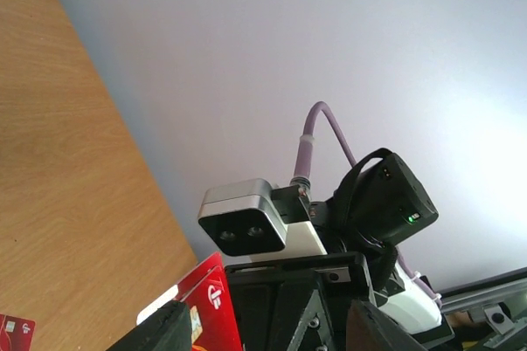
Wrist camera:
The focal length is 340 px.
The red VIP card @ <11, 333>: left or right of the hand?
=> The answer is left.
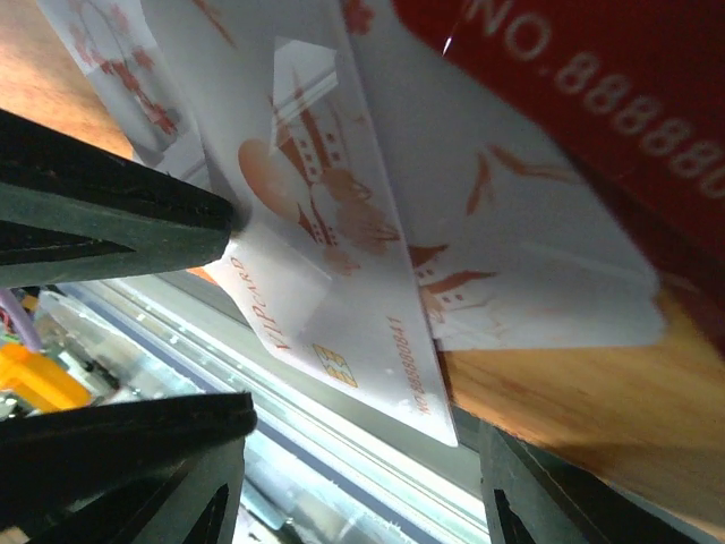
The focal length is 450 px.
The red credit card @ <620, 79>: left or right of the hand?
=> The answer is right.
